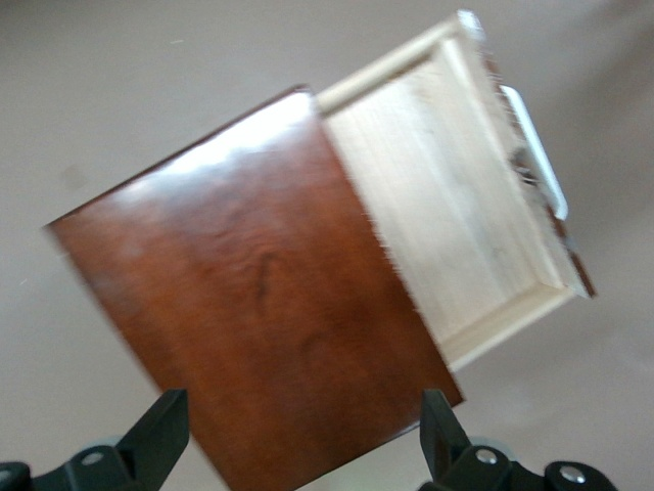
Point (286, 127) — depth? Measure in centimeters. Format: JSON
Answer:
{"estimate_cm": 33.9}
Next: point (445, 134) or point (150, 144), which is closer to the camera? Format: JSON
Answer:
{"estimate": "point (445, 134)"}
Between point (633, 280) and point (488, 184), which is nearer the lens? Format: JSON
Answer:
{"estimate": "point (488, 184)"}
